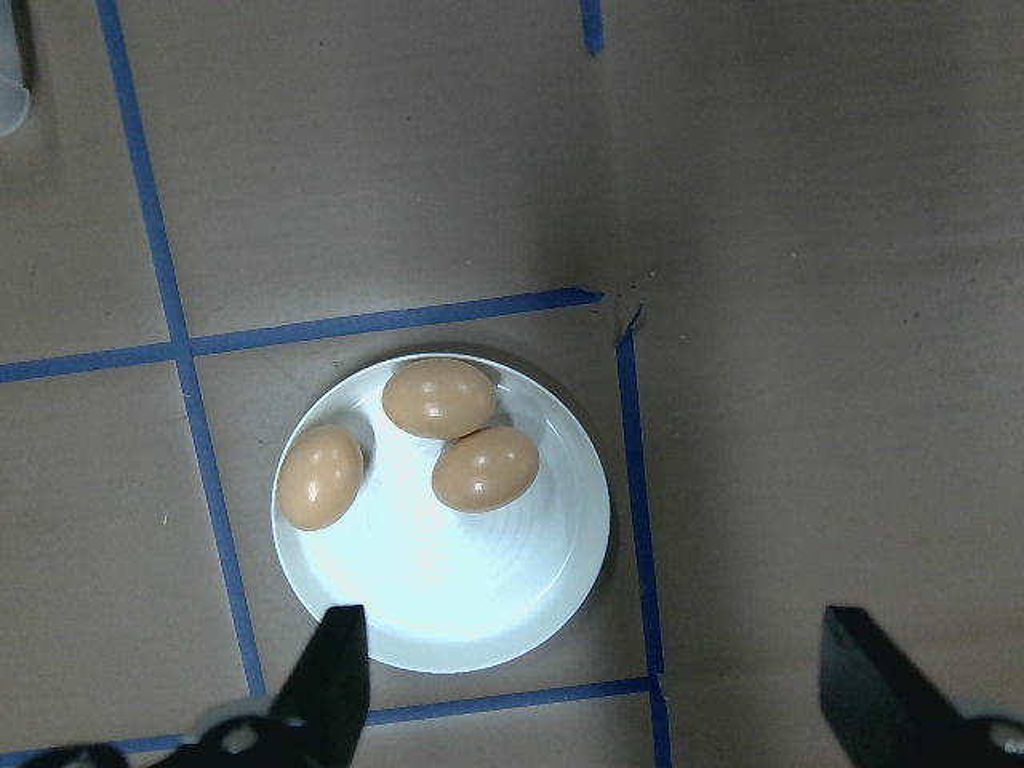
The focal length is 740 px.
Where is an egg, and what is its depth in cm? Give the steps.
Location: (488, 468)
Endpoints: (436, 495), (534, 446)
Size in pixels = sqrt((534 - 436)**2 + (495 - 446)**2) = 110 px
Real size ~ 5.9 cm
Distance = focal length * real size / size in pixels = 740 * 5.9 / 110 = 39.7 cm
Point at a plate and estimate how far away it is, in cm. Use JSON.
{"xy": [464, 592], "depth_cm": 43.2}
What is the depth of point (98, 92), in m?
0.38
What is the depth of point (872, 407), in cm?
41.5
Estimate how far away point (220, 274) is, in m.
0.40
